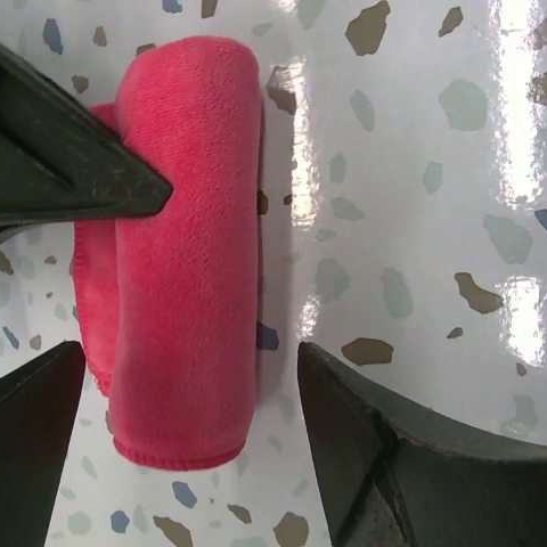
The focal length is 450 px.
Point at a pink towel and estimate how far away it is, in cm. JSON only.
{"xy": [169, 276], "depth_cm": 16.2}
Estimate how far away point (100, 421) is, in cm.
25.0
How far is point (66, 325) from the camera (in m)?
0.250
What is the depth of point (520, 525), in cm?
4.9
